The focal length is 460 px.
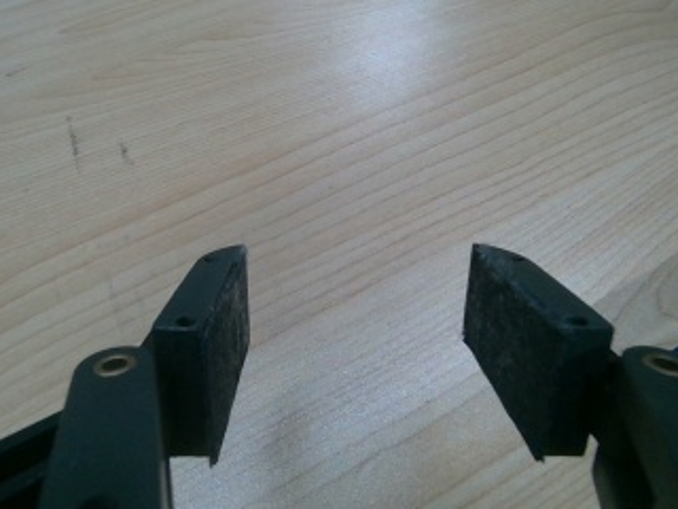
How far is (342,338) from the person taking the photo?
155mm

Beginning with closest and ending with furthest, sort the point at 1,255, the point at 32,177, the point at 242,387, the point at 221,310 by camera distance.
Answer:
the point at 221,310
the point at 242,387
the point at 1,255
the point at 32,177

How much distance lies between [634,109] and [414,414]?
0.175 meters

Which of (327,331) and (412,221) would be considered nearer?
(327,331)

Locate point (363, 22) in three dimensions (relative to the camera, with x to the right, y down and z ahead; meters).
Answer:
(0.013, -0.129, 0.256)

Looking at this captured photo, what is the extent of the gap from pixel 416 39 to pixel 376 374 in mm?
184

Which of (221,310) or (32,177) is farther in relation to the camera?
(32,177)

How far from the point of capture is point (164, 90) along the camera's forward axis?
0.227m

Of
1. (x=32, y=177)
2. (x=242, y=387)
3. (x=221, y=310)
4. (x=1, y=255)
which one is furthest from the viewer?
(x=32, y=177)

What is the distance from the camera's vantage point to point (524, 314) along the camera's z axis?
8.1 centimetres

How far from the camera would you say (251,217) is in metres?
0.183

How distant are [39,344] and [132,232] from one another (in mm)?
53

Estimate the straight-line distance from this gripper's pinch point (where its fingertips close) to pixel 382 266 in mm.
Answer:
59

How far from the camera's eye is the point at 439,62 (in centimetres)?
23.5

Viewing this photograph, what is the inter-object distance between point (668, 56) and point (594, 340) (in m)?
0.233

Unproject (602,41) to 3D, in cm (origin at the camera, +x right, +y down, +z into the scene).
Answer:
(13.4, -10.9, 24.2)

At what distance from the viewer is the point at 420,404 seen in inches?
5.66

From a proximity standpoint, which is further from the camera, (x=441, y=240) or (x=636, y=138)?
(x=636, y=138)

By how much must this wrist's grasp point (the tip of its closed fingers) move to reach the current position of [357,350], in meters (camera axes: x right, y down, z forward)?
(0.003, 0.024, 0.039)

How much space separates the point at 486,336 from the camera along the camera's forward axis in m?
0.097

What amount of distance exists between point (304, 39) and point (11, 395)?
0.213m

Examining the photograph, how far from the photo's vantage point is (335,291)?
16.5cm

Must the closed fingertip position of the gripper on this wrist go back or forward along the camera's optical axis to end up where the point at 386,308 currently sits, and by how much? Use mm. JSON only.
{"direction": "forward", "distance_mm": 47}

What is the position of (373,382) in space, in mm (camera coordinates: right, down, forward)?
(11, 41, 147)

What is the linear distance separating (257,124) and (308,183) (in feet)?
0.147

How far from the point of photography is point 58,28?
0.259 m

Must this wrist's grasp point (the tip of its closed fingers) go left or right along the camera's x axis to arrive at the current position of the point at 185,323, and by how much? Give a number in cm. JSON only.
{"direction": "left", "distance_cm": 2.7}
